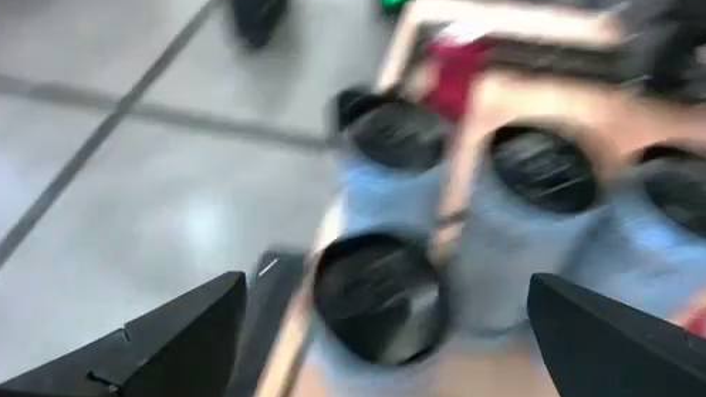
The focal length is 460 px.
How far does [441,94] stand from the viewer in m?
0.637

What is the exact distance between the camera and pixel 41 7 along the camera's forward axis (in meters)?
2.538

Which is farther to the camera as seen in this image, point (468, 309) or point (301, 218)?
point (301, 218)

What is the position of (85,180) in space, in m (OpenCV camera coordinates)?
(-1.021, -0.070, 1.746)

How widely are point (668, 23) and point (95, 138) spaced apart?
194.9 centimetres

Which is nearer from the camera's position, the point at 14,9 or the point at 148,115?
the point at 148,115

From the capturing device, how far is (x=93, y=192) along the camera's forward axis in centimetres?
170.5

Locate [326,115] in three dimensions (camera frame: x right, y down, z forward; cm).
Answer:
(-11.3, -34.1, 193.0)

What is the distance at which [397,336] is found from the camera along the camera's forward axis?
0.152m

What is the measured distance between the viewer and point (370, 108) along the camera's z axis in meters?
0.220

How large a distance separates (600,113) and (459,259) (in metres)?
0.524

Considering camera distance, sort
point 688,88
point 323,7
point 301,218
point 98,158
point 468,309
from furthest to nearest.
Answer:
1. point 323,7
2. point 98,158
3. point 301,218
4. point 688,88
5. point 468,309

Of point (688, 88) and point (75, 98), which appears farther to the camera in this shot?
point (75, 98)

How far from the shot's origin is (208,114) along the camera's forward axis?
1954 millimetres

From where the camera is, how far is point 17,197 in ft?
5.576

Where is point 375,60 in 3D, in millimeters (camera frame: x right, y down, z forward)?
(105, -637, 2156)

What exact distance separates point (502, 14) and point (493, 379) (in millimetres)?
677

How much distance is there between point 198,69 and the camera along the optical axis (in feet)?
7.065

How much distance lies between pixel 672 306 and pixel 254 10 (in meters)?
2.170

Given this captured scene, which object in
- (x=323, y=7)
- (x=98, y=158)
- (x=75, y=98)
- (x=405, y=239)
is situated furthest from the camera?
(x=323, y=7)

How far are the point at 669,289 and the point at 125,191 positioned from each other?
1.805m

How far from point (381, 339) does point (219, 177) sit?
65.68 inches

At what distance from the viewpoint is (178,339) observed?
0.237 ft
